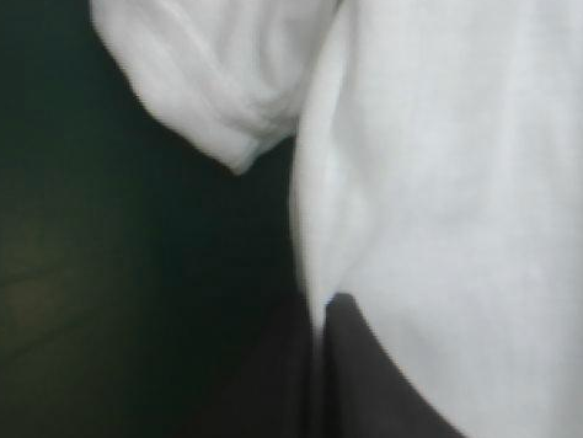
Estimate how far the surface at (150, 426) lies from the surface at (325, 193) in the physical scene.
A) 13.4 cm B) 4.2 cm C) 7.5 cm D) 23.7 cm
=> C
Depth reading at the surface at (421, 212)?
A) 14.6 cm B) 31.1 cm
=> A
Any idea how far the surface at (199, 211) is from the surface at (156, 135)?
=> 2.1 cm
Depth of the surface at (156, 135) from the viewer?
A) 22.7 cm B) 14.4 cm
=> B
i need the depth for the surface at (150, 426)
A) 16.0 cm B) 7.8 cm
=> A
Distance from the surface at (421, 212) to the surface at (477, 65)?
A) 3.8 cm B) 10.2 cm C) 6.2 cm
=> A
